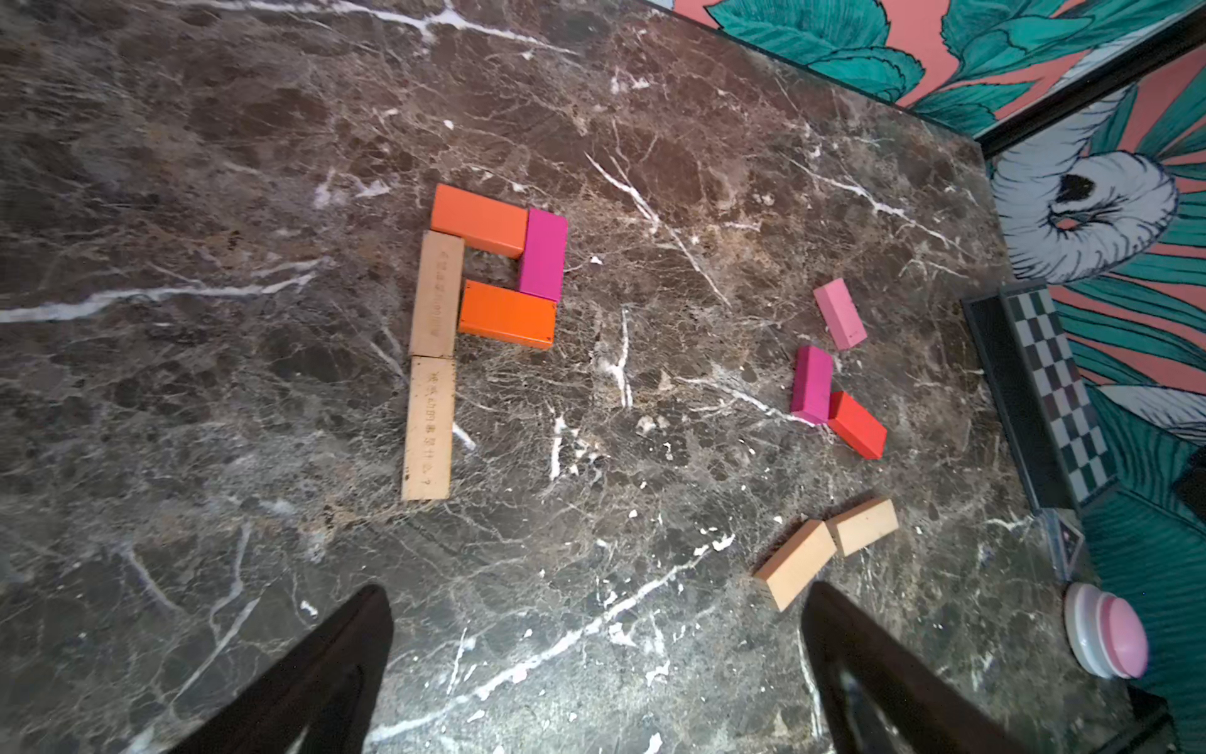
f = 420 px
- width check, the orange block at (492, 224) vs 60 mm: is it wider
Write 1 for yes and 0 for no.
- 0
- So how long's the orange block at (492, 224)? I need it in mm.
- 60 mm
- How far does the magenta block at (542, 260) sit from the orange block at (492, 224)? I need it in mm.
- 39 mm
